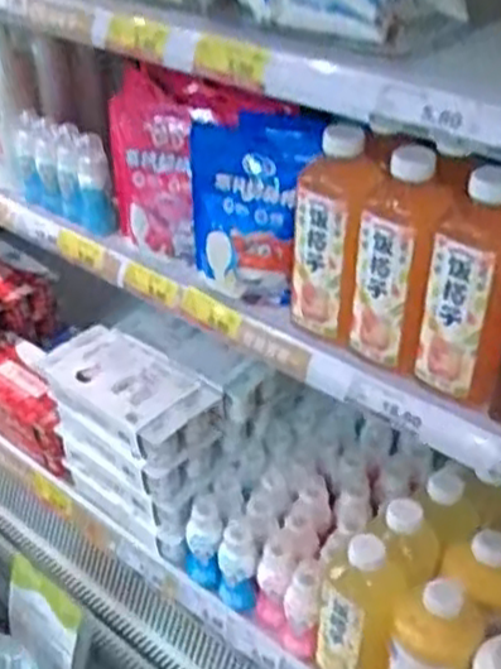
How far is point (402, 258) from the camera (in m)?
0.878
